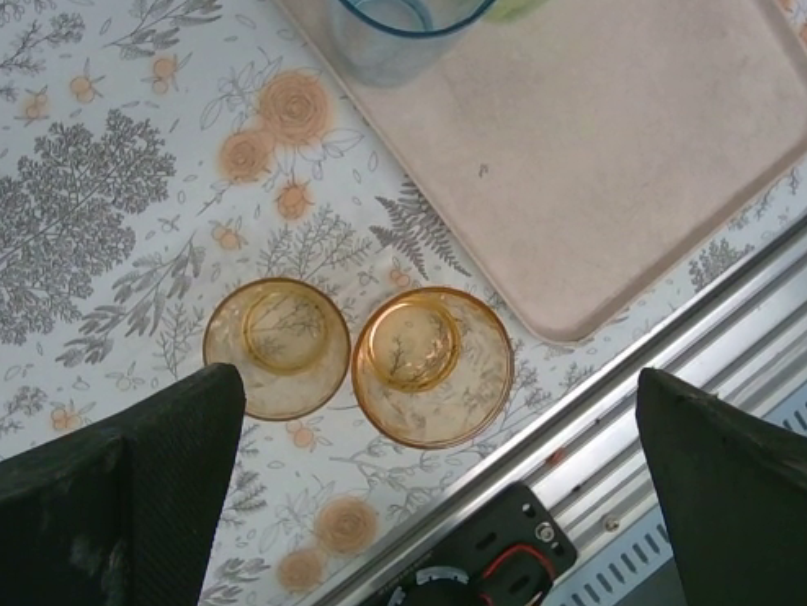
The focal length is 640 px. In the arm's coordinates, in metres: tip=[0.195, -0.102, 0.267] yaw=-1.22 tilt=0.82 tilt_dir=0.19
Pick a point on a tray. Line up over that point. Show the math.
Tray: pixel (588, 134)
Where the gripper would land: (383, 315)
Offset right in the picture ≈ 0.141 m
Offset up in the picture ≈ 0.110 m
Picture right, in the arm's axes = (cos(yaw), sin(yaw)) = (cos(-1.22), sin(-1.22)) = (0.344, -0.939)
Picture up, in the arm's axes = (-sin(yaw), cos(yaw)) = (0.939, 0.344)
Move = offset right · picture right + offset up · picture up = 0.141 · (0.344, -0.939) + 0.110 · (0.939, 0.344) = (0.152, -0.095) m
Goal = tip + move = (0.195, -0.102) + (0.152, -0.095) = (0.347, -0.197) m
Length of the move = √(0.152² + (-0.095)²) = 0.179 m
Already lined up (within 0.02 m)? 0.179 ≥ 0.02, so no
